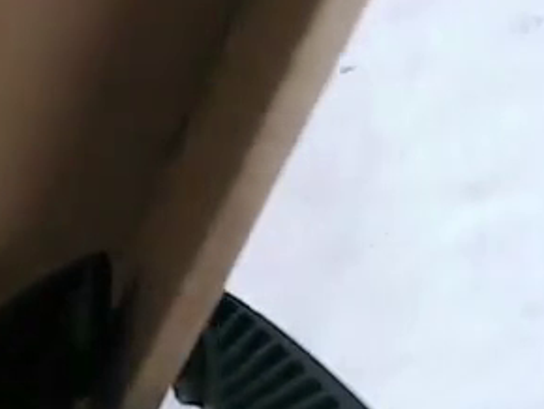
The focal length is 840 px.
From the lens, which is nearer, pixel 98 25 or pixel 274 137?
pixel 274 137

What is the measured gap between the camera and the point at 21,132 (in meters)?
0.151

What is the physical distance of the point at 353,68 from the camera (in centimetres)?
15.2

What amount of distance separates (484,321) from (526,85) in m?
0.047

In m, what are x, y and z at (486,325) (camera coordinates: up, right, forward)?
(-0.024, 0.041, 0.171)

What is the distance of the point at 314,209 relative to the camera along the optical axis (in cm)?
16.0

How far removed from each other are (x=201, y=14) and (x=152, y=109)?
0.063 feet

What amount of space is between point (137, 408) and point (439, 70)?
0.263ft

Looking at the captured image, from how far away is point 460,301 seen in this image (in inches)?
6.63

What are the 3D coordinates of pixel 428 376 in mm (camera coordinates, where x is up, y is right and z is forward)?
(-34, 31, 174)

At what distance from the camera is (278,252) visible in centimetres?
16.3

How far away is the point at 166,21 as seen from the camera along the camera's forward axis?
143 mm

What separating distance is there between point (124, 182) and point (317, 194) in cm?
3.6

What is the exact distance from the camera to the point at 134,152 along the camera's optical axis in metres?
0.154

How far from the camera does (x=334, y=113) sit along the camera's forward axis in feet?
0.507

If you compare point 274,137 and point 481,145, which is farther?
point 481,145

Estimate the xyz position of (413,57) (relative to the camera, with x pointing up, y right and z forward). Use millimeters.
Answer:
(26, 24, 151)

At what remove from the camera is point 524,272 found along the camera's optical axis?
0.167 m
